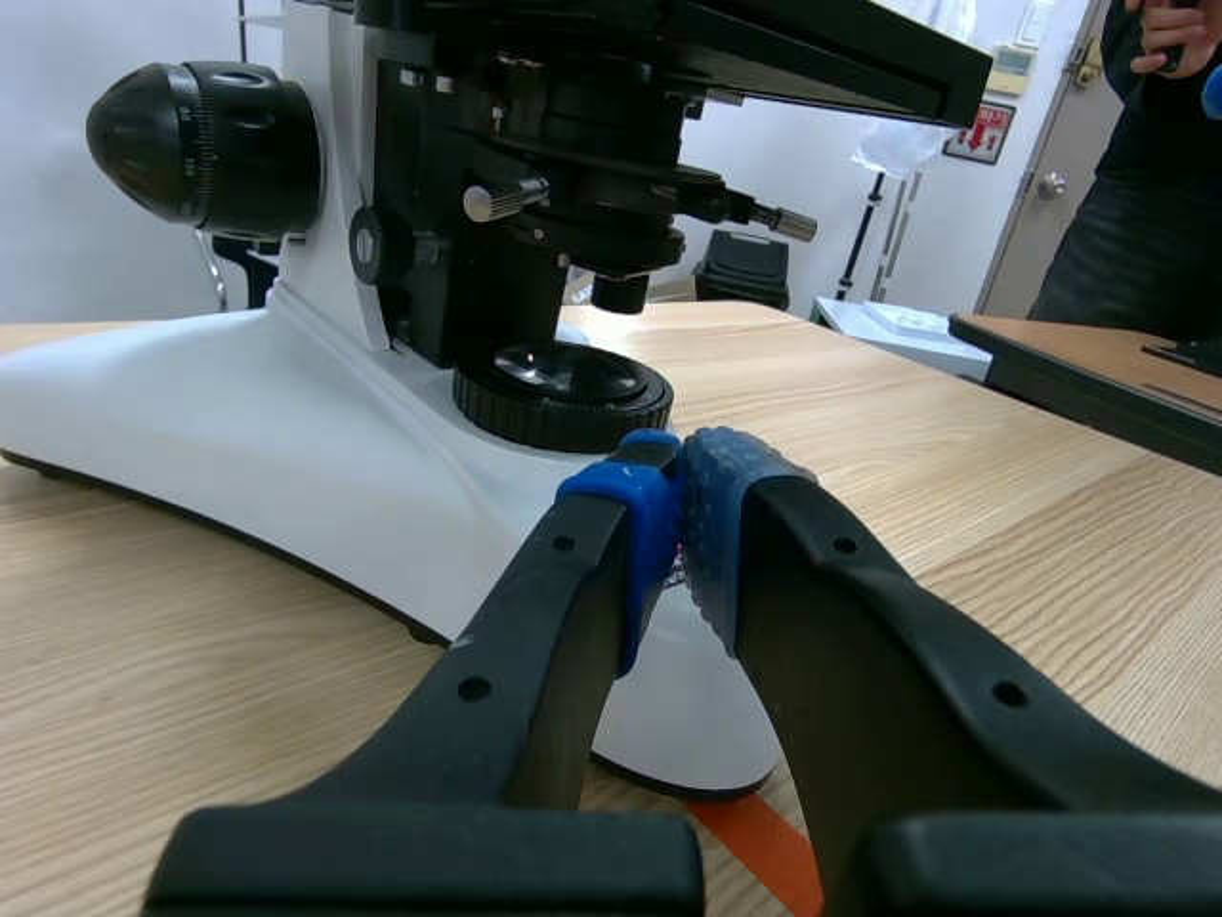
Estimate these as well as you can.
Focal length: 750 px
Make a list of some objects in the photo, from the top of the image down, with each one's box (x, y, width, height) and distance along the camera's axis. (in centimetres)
gray door: [976, 0, 147, 319], 234.2 cm
white and black microscope: [0, 0, 989, 797], 22.1 cm
orange tape strip: [685, 795, 138, 122], 18.6 cm

